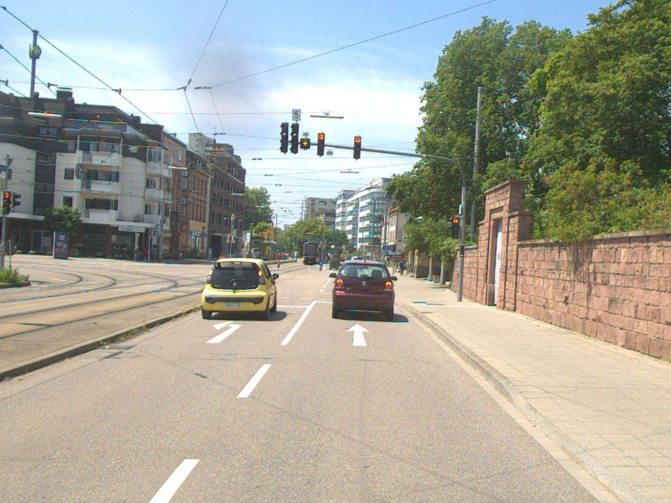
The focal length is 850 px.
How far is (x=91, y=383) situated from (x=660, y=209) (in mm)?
10389

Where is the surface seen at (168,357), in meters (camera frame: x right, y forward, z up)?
(-2.54, 13.13, -1.55)

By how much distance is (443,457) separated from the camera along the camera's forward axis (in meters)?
6.78

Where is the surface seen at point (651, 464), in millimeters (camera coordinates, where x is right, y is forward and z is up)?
(2385, 6304, -1531)

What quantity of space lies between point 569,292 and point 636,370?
764 cm

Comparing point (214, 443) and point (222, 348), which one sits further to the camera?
point (222, 348)

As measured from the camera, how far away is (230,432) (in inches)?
297

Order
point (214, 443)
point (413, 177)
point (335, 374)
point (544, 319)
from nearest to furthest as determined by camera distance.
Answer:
point (214, 443), point (335, 374), point (544, 319), point (413, 177)

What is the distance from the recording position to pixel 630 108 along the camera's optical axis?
28.7m

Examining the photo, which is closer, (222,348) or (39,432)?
(39,432)

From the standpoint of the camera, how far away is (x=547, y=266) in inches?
827

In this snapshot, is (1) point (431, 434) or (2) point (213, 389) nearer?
(1) point (431, 434)

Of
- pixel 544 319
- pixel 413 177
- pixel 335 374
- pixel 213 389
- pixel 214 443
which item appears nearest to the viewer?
pixel 214 443

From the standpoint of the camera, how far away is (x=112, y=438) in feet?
23.9

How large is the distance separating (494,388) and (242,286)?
11.3 metres

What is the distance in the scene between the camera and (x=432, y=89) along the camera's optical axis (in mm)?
48271

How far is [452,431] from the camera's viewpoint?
769cm

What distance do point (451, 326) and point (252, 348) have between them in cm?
554

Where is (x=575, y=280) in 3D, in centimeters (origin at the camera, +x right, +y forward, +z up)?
(523, 1829, -60)

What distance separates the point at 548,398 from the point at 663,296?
4.80m

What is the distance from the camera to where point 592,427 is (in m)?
7.78

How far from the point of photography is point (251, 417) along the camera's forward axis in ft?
27.2

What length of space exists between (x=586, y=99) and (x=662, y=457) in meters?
27.8
